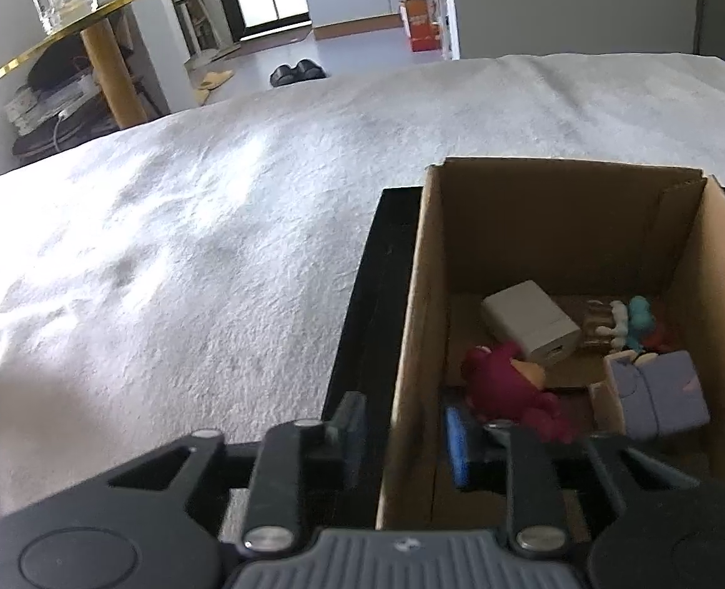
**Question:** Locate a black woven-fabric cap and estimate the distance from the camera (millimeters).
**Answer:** no black woven-fabric cap in this image

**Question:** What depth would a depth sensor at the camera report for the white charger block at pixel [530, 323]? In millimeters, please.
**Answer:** 225mm

